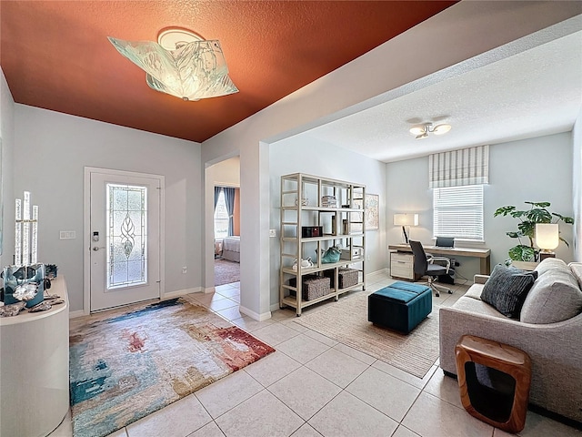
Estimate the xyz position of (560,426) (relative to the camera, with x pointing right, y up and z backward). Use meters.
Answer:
(1.77, -1.37, -1.60)

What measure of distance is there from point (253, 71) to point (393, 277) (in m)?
5.06

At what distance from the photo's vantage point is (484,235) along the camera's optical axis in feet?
16.1

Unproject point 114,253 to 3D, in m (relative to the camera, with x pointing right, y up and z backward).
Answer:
(-2.66, -0.53, -3.67)

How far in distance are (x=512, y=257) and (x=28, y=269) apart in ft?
19.3

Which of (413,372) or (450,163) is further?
(450,163)

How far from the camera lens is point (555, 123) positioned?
3.72m

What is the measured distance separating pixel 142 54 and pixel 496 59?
7.68 feet

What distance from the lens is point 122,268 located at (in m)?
3.75

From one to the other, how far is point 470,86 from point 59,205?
5268 millimetres

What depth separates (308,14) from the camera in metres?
1.69

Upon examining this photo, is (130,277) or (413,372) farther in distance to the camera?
(130,277)

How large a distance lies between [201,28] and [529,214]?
16.8 ft

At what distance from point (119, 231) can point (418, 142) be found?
5428mm

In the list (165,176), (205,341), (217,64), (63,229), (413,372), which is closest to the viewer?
(217,64)

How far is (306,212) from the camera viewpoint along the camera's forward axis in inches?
167

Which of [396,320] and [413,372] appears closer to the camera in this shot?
[413,372]

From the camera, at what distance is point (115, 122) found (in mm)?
3592

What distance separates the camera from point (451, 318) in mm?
2082

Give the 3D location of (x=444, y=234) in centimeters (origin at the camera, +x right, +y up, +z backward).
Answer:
(343, -36, -546)

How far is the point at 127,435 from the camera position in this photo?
5.07ft

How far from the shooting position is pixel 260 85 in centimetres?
257

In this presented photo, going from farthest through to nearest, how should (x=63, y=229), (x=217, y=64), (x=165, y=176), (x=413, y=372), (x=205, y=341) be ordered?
(x=165, y=176) > (x=63, y=229) > (x=205, y=341) > (x=413, y=372) > (x=217, y=64)
